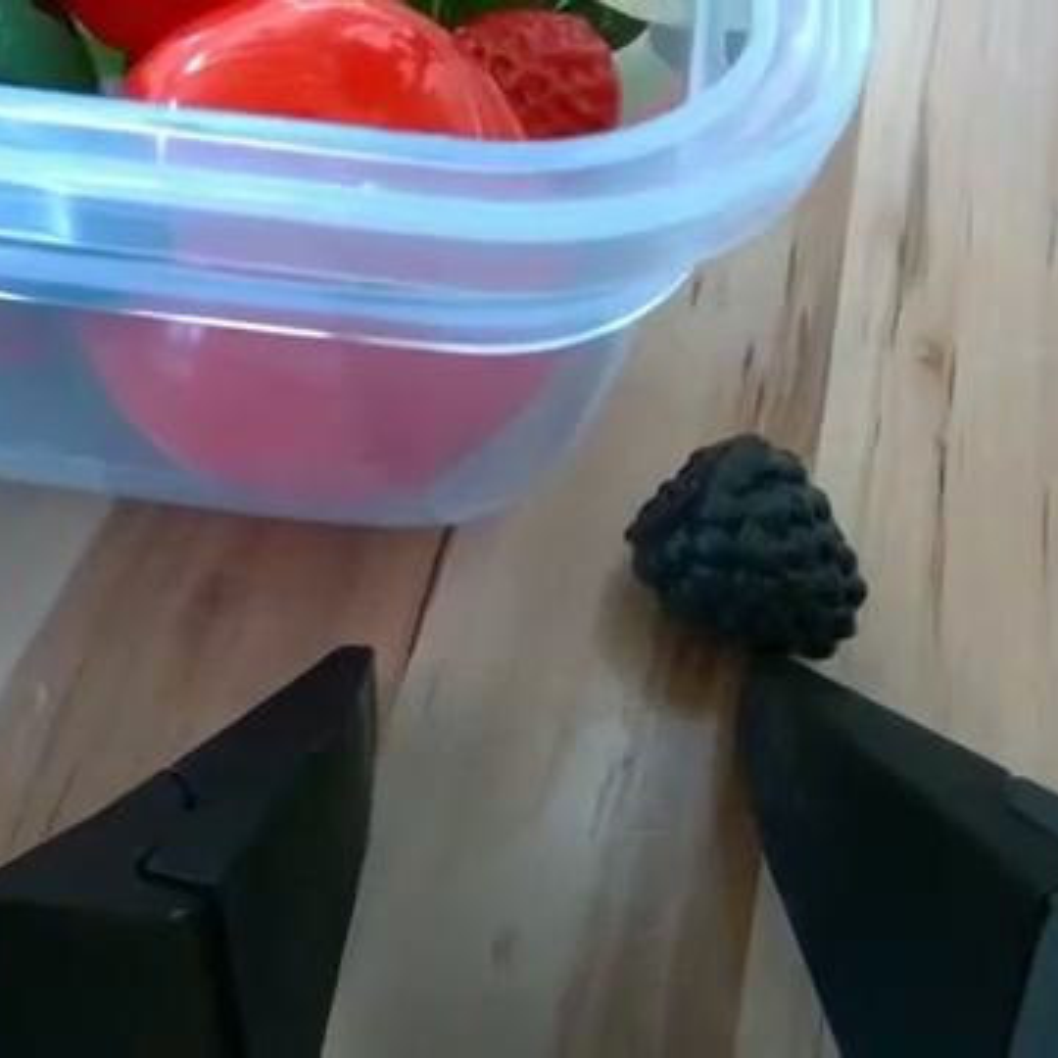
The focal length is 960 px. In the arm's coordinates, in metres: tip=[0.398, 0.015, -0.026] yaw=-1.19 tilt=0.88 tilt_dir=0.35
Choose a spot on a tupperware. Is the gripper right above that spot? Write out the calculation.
Tupperware: at (427, 280)
Spot straight below the gripper: (577, 705)
Error right in the picture ≈ -0.017 m
Error up in the picture ≈ 0.015 m
Picture right, in the arm's axes = (cos(yaw), sin(yaw)) = (cos(-1.19), sin(-1.19)) = (0.372, -0.928)
Picture up, in the arm's axes = (-sin(yaw), cos(yaw)) = (0.928, 0.372)
Move = error right × picture right + error up × picture up = -0.017 × (0.372, -0.928) + 0.015 × (0.928, 0.372) = (0.008, 0.021) m
Goal = tip + move = (0.398, 0.015) + (0.008, 0.021) = (0.406, 0.036) m
Distance to move = √(0.008² + 0.021²) = 0.022 m
Lined up (within 0.02 m)? 0.022 ≥ 0.02, so no
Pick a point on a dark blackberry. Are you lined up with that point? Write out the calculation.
Dark blackberry: at (747, 551)
Spot straight below the gripper: (577, 705)
Error right in the picture ≈ 0.017 m
Error up in the picture ≈ 0.013 m
Picture right, in the arm's axes = (cos(yaw), sin(yaw)) = (cos(-1.19), sin(-1.19)) = (0.372, -0.928)
Picture up, in the arm's axes = (-sin(yaw), cos(yaw)) = (0.928, 0.372)
Move = error right × picture right + error up × picture up = 0.017 × (0.372, -0.928) + 0.013 × (0.928, 0.372) = (0.018, -0.011) m
Goal = tip + move = (0.398, 0.015) + (0.018, -0.011) = (0.416, 0.004) m
Distance to move = √(0.018² + (-0.011)²) = 0.021 m
Lined up (within 0.02 m)? 0.021 ≥ 0.02, so no
